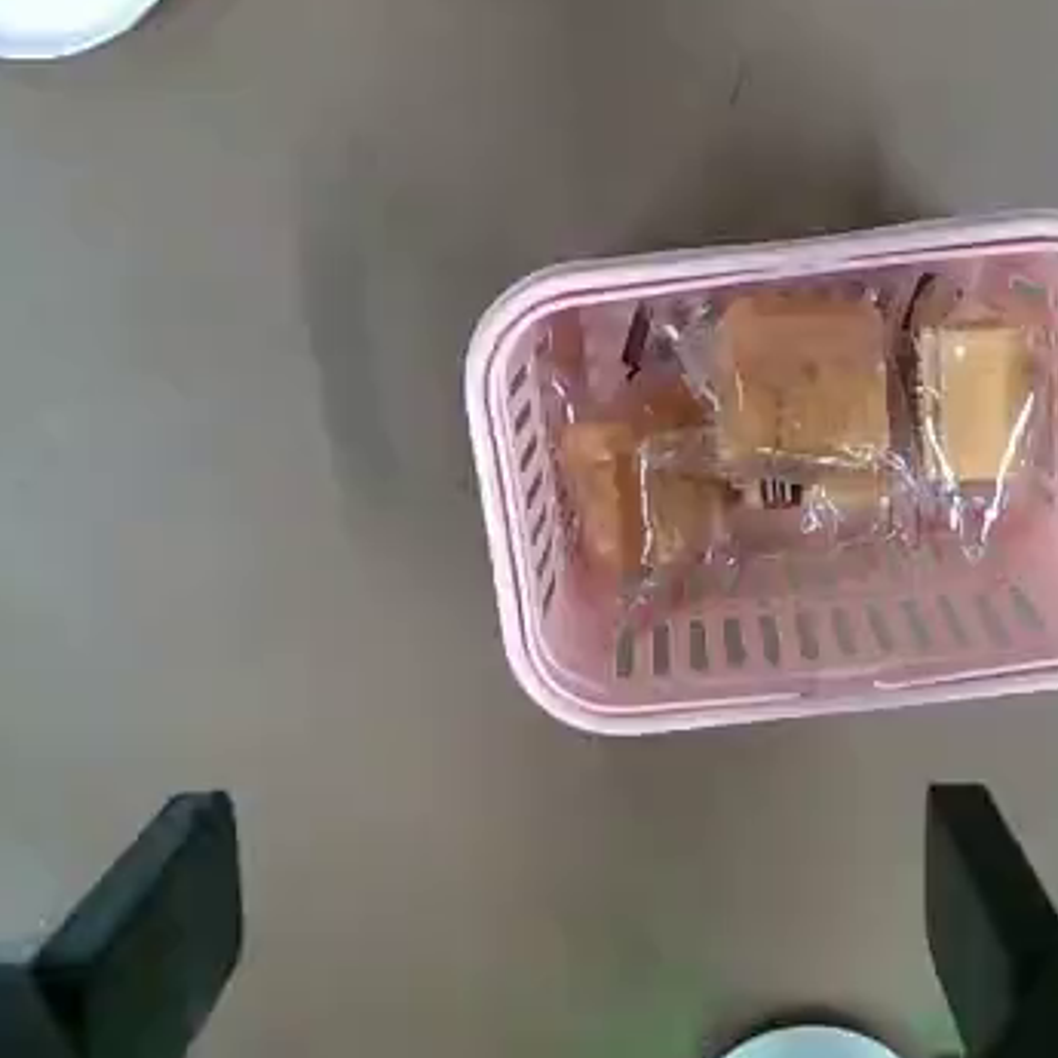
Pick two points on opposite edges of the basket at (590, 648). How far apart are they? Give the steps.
Physical span ≈ 19.5 cm
Edges: (800, 241), (851, 710)
Span in the image = √((851 - 800)² + (710 - 241)²) = 472 px
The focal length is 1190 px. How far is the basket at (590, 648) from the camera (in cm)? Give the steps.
Depth = focal length · physical span / span in the image = 1190 · 19.5 / 472 = 49.2 cm
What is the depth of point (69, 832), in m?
0.689
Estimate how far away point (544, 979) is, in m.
0.706
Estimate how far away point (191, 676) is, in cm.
66.4
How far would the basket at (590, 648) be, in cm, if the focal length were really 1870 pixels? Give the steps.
Depth = focal length · physical span / span in the image = 1870 · 19.5 / 472 = 77.3 cm
